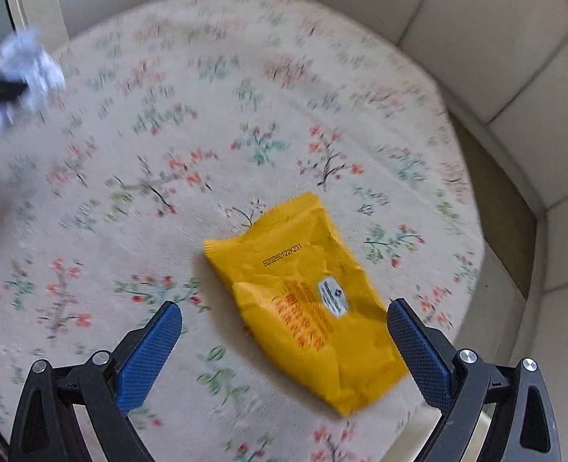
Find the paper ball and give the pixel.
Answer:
(24,77)

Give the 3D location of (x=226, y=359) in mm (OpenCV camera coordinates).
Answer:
(-32, 71, 127)

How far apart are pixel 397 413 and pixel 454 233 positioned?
0.153m

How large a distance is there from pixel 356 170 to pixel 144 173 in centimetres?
15.5

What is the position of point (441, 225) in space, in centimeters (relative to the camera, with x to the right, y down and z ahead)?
(13.3, -0.5, 18.7)

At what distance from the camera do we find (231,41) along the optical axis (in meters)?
0.218

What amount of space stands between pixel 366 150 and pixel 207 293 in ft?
0.532

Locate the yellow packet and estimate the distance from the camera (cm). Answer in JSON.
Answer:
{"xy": [310, 303], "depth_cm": 13.8}

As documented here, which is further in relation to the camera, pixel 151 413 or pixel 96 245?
pixel 96 245

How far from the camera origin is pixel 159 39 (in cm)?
21.3

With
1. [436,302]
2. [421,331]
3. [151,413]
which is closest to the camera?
[421,331]

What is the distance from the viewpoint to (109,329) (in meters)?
0.118

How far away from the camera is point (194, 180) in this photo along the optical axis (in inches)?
6.30

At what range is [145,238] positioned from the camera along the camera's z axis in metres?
0.141

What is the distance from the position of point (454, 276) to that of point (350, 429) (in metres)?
0.140

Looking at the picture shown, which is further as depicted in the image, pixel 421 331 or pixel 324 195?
pixel 324 195

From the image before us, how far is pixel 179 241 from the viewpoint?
0.474ft

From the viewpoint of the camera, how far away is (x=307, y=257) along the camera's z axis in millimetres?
144

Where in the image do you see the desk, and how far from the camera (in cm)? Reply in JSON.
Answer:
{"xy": [123, 206], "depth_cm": 14.5}

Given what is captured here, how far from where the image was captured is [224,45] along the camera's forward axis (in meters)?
0.215
